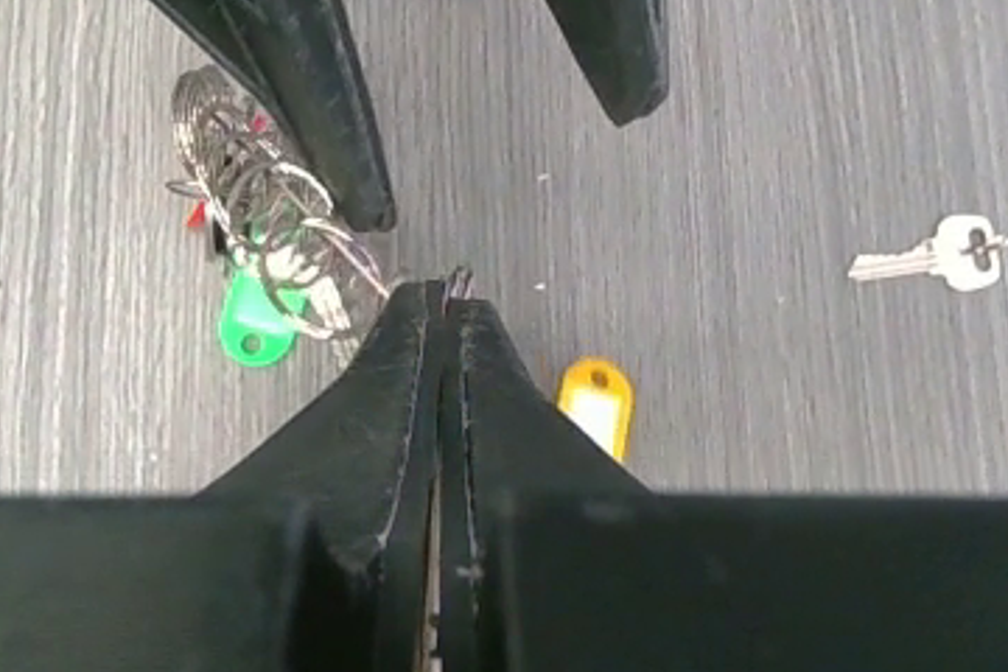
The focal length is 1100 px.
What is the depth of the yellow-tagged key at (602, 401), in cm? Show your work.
True size ≈ 2.5 cm
Edges: (568, 369), (629, 426)
Apparent size = √((629 − 568)² + (426 − 369)²) = 83 px
Depth = focal length × true size ÷ apparent size = 1100 × 2.5 ÷ 83 = 33.1 cm
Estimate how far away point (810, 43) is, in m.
0.364
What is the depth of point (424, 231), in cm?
33.5
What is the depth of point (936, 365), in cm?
34.8
